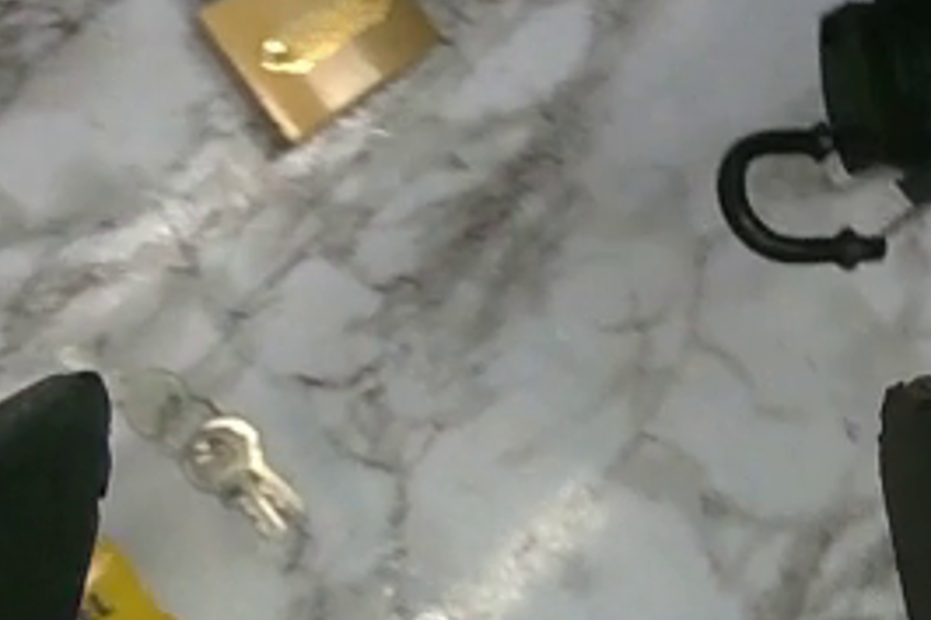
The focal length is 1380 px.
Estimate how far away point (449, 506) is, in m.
0.438
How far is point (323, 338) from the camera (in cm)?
43.1
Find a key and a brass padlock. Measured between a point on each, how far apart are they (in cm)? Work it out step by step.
Key: pixel (225, 457), depth ≈ 40.7 cm
Brass padlock: pixel (323, 26), depth ≈ 43.5 cm
Difference in the image plane ≈ 13.4 cm
Depth difference = 43.5 - 40.7 = 2.8 cm
Total distance = sqrt(difference in the image plane^2 + depth difference^2) = sqrt(13.4^2 + 2.8^2) = 13.7 cm
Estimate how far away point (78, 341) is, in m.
0.397
